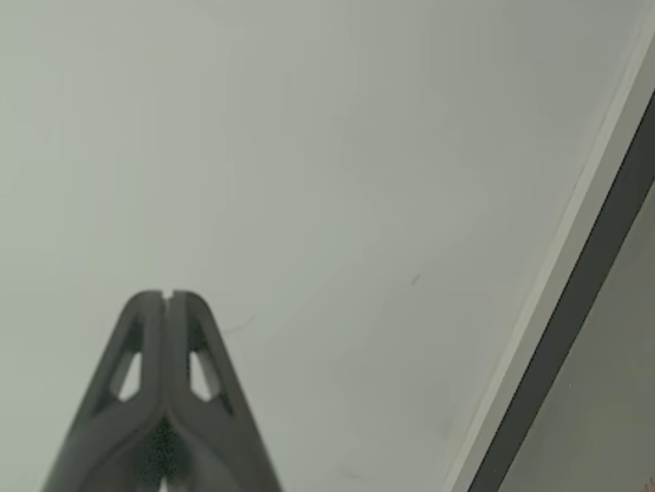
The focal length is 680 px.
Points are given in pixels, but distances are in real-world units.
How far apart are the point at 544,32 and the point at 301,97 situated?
207 mm

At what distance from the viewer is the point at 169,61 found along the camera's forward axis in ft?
1.769

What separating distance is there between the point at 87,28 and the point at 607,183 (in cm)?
48.7

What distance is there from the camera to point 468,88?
0.620m

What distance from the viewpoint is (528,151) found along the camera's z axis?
0.666 m

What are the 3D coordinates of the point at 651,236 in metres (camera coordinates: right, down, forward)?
(0.297, -0.008, 0.713)

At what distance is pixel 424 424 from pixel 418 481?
0.096 m

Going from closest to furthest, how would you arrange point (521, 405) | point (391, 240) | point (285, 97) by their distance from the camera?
point (285, 97) → point (391, 240) → point (521, 405)

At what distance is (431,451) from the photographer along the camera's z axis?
83.8 centimetres

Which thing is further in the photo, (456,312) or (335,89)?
(456,312)

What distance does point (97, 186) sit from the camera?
57.3 cm

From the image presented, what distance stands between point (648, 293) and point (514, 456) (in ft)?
0.880

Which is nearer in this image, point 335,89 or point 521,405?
point 335,89

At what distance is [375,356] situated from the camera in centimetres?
74.5

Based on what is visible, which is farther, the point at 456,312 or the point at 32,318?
the point at 456,312

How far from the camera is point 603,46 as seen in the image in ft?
2.078

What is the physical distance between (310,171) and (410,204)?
10.4cm

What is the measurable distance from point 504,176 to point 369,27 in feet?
0.654

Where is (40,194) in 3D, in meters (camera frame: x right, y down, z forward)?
(-0.254, -0.047, 0.563)

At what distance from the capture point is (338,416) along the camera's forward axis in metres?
0.777

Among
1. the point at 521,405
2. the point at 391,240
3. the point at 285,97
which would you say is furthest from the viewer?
the point at 521,405

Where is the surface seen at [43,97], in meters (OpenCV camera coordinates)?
(-0.233, -0.124, 0.526)

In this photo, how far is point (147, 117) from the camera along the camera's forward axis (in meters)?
0.556
